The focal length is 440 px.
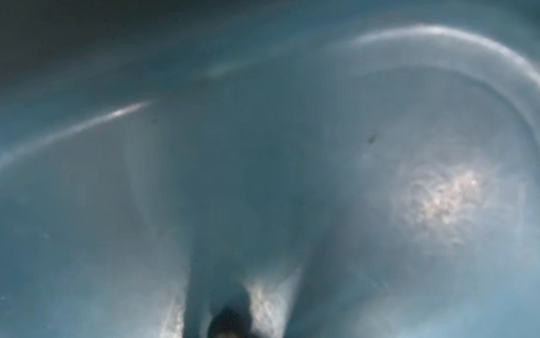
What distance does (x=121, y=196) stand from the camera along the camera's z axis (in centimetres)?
8.5

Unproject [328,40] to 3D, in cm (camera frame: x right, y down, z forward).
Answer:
(0.9, -2.0, 7.1)

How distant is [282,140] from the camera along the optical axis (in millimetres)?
79

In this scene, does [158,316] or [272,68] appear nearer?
[272,68]

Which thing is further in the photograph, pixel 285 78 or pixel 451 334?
pixel 451 334

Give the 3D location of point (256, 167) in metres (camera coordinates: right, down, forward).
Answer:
(-0.003, 0.000, 0.081)

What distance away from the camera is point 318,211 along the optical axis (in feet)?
0.279

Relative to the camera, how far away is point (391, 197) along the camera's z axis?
0.084m

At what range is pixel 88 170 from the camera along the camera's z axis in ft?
0.272

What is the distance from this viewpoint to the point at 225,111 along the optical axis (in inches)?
3.01

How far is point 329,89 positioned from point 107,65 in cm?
3.9

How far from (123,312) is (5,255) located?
0.088 feet

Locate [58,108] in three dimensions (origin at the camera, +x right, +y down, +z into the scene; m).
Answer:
(-0.040, -0.010, 0.078)

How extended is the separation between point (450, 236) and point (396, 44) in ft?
0.121

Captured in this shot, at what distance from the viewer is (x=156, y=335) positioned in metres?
0.097

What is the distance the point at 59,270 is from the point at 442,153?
78mm

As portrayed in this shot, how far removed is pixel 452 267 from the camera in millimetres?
90

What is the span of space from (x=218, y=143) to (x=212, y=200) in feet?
0.037

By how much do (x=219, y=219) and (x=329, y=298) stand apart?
28 mm

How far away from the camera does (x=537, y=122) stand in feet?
0.254
